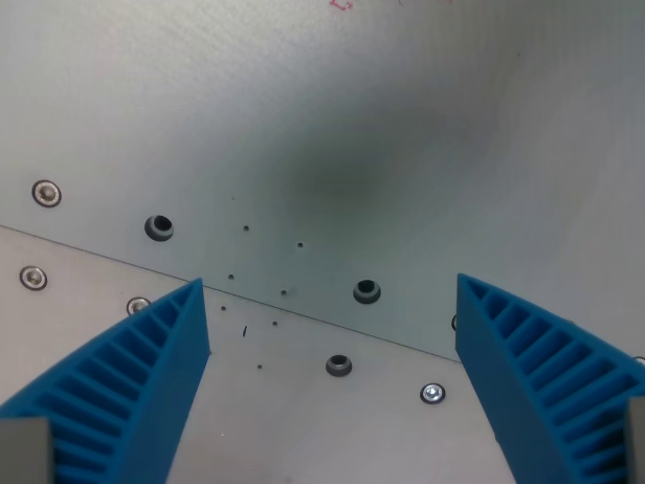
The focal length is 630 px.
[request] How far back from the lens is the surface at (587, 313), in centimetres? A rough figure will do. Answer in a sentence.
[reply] The depth of the surface at (587, 313) is 42cm.
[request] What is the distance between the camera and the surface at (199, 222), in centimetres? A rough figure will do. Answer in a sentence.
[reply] The camera is separated from the surface at (199, 222) by 39cm.
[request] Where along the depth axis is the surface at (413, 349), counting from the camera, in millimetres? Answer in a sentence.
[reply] The camera sees the surface at (413, 349) at a depth of 438mm.
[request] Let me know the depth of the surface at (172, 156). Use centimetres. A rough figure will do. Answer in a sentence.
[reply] Measured from the camera, the surface at (172, 156) is 37cm away.
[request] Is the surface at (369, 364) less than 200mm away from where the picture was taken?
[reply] No.
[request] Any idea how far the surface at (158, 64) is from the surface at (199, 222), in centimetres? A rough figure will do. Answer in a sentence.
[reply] The surface at (158, 64) and the surface at (199, 222) are 10cm apart.
